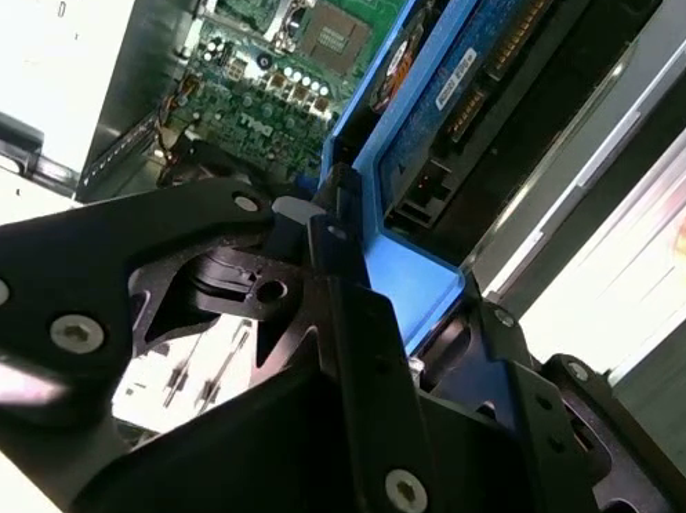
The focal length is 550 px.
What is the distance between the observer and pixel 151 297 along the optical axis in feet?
0.30

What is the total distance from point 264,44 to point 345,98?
0.07 m

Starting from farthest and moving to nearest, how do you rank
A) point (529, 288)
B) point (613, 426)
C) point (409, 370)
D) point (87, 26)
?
point (529, 288) > point (87, 26) > point (613, 426) > point (409, 370)

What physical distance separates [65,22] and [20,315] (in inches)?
9.58

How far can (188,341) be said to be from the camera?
550mm

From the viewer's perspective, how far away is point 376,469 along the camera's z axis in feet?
0.22

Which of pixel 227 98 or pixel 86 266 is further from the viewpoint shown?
pixel 227 98

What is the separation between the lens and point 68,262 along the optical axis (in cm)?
7.7

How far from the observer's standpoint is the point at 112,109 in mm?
302

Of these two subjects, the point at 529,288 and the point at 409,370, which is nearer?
the point at 409,370

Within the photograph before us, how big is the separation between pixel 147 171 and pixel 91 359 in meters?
0.35

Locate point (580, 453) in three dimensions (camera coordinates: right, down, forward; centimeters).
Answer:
(3.9, 3.2, 8.8)

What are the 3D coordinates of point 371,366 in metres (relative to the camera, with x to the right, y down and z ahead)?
(0.004, 0.017, 0.082)

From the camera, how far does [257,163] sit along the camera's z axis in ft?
1.45

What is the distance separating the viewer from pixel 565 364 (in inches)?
4.76

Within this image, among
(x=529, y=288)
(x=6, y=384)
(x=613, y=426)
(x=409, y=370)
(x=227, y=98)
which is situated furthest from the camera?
(x=227, y=98)

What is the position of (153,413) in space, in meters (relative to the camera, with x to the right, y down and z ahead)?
(-0.213, 0.177, 0.615)

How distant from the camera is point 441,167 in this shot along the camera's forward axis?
0.13 meters

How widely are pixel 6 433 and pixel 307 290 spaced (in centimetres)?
5.4

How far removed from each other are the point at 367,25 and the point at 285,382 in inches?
13.98

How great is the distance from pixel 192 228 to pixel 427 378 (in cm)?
6.7

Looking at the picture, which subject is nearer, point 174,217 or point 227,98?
point 174,217

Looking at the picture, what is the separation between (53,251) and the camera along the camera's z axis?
78 millimetres
